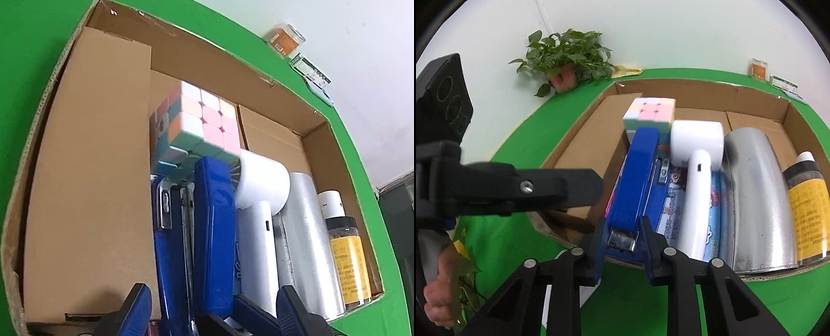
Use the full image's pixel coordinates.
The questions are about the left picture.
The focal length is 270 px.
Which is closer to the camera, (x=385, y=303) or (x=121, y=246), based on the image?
(x=121, y=246)

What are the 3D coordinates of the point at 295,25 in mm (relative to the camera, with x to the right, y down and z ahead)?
(292, -504, 786)

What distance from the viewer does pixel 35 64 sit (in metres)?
0.249

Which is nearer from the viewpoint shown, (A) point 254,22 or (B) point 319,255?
(B) point 319,255

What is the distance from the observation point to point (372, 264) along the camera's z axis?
12.98 inches

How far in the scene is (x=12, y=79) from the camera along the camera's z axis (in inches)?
8.75

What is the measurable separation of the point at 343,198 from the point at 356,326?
0.224 m

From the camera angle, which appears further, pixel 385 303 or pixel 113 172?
pixel 385 303

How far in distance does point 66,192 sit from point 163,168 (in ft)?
0.264

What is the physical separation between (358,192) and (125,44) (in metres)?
0.653

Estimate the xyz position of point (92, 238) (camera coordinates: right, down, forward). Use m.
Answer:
(-0.062, 0.036, 0.131)

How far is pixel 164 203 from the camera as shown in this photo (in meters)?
0.188

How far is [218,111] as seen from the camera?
0.209m

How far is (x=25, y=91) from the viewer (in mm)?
226

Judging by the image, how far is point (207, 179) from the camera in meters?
0.167

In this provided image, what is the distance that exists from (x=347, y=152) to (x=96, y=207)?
2.547 feet

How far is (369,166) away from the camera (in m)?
1.729

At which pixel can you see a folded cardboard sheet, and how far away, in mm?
(91, 179), 149 mm
